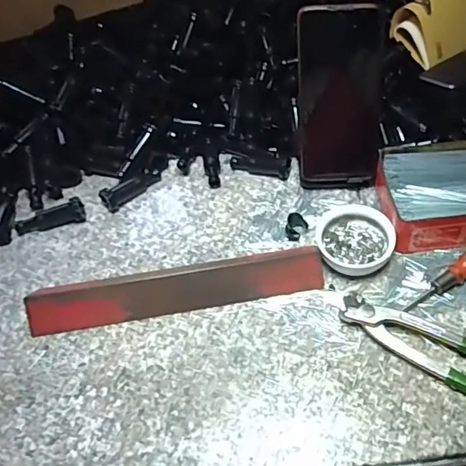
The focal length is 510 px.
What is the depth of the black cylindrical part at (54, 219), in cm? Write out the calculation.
Endpoints: (14, 225), (85, 208)
True span ~ 7.3 cm
Apparent span = sqrt((85 - 14)**2 + (225 - 208)**2) = 73 px
Distance = focal length * true span / apparent span = 510 * 7.3 / 73 = 51.0 cm
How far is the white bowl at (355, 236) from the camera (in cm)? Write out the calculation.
Endpoints: (314, 241), (396, 241)
True span ~ 7.7 cm
Apparent span = 396 - 314 = 82 px
Distance = focal length * true span / apparent span = 510 * 7.7 / 82 = 47.9 cm
